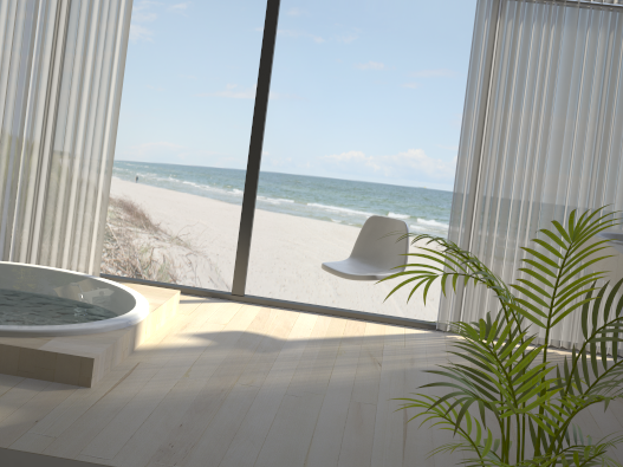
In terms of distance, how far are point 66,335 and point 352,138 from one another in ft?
40.1

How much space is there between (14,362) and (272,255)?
1247 cm

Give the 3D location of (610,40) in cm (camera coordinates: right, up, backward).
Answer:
(176, 113, -610)

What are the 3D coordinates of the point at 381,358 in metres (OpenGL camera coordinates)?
(0.36, -0.65, -5.62)

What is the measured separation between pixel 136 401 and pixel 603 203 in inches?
125

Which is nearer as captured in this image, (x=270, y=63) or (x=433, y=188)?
(x=270, y=63)

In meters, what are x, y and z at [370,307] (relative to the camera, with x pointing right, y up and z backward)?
(0.94, -1.16, -16.95)

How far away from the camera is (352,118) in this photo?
16621 millimetres

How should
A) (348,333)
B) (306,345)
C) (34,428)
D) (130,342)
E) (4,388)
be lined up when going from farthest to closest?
(348,333), (306,345), (130,342), (4,388), (34,428)

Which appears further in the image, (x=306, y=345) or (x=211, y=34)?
(x=211, y=34)

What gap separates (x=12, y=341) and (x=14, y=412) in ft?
1.84

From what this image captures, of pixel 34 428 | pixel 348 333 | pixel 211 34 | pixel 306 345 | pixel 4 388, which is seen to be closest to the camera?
pixel 34 428

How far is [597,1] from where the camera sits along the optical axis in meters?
6.08

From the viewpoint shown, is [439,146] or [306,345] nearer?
[306,345]

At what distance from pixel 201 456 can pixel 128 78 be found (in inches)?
509

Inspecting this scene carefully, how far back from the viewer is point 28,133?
6503 mm

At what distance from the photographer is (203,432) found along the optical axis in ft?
13.4

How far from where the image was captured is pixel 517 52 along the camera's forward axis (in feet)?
20.1

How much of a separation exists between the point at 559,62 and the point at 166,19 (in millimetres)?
10897

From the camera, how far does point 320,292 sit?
16990mm

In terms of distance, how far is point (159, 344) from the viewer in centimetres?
530

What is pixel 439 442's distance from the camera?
4353 millimetres

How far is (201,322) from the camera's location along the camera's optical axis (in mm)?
5909
